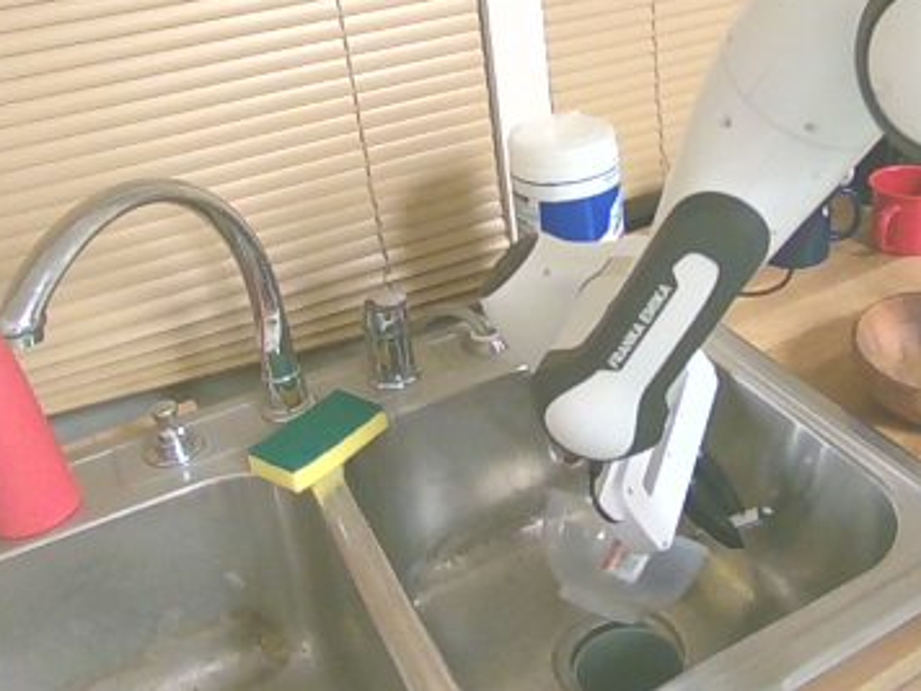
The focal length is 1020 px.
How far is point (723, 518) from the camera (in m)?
0.906
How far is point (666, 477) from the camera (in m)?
0.852
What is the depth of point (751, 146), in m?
0.577
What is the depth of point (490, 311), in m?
0.806
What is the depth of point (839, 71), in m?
0.528
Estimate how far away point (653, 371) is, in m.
0.654
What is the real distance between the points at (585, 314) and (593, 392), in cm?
7.1
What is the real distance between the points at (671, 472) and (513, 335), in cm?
18.7
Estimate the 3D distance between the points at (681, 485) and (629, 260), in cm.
22.7
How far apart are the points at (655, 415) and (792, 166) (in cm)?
20.5
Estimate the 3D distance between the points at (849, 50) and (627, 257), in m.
0.292
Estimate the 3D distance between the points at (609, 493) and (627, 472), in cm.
2.2
